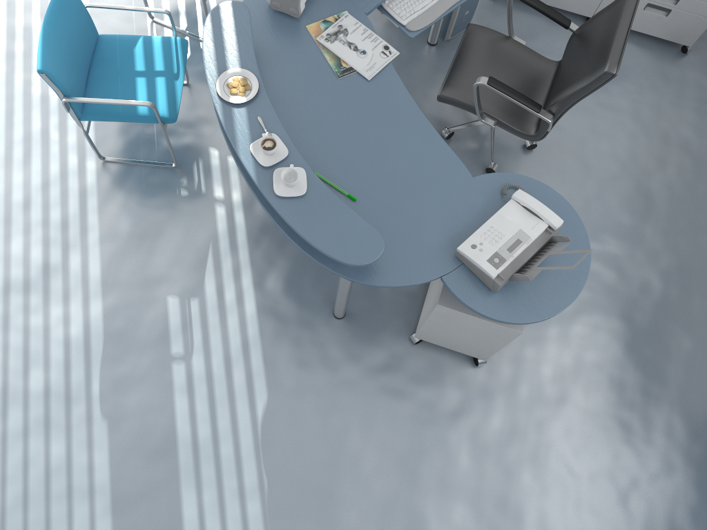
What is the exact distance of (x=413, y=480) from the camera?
2729 millimetres

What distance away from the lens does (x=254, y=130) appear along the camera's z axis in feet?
7.41

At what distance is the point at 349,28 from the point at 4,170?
74.4 inches

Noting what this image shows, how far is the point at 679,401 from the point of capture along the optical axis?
116 inches

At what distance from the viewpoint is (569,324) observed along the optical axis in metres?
3.04

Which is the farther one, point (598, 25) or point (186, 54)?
point (186, 54)

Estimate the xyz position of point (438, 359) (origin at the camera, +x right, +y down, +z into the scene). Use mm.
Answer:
(408, 451, 2932)

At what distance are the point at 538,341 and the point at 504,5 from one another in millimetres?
2092

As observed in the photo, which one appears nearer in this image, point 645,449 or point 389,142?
point 389,142

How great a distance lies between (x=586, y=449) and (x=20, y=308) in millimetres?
2718

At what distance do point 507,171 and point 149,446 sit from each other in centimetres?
226

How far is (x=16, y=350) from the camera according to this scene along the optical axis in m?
2.80

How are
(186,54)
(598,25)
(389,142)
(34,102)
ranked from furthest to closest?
(34,102) > (186,54) > (598,25) > (389,142)

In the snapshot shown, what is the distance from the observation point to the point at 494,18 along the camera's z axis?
145 inches

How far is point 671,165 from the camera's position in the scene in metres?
3.42

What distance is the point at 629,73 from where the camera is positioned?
11.9ft

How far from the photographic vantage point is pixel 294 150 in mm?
2242

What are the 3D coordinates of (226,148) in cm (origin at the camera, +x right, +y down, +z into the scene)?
(-67, -62, 324)

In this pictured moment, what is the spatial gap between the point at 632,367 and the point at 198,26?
297 cm

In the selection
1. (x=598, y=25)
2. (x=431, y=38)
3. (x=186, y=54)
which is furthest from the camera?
(x=431, y=38)

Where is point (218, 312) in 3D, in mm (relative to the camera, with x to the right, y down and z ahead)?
(-646, 230, 2929)

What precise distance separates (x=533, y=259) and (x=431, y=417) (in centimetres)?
96

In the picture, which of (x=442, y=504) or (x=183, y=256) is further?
(x=183, y=256)
